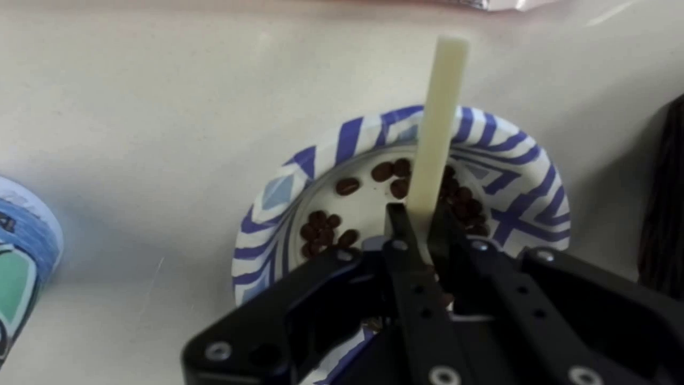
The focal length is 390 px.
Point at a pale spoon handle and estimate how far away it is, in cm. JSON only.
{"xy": [437, 123], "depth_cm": 13.6}
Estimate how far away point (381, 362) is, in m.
0.08
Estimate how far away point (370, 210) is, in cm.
19.2
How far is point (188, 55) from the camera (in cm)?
14.9
